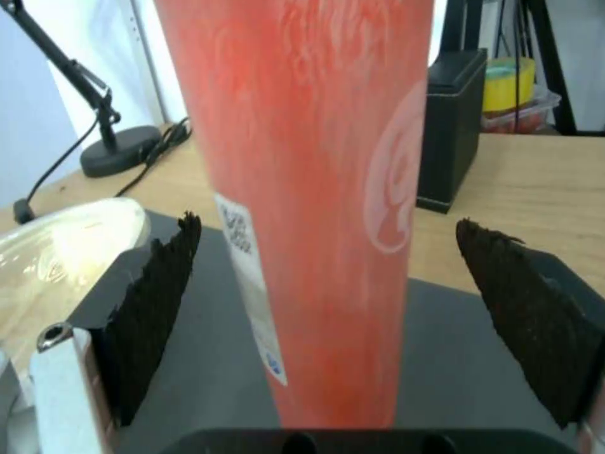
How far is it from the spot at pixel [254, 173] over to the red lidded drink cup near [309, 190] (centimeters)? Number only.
1.3
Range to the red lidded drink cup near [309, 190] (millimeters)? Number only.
73
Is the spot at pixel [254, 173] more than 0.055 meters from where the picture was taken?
yep
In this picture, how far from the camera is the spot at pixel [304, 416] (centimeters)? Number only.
11.8
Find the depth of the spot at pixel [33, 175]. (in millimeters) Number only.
858
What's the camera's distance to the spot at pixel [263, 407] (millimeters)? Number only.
186
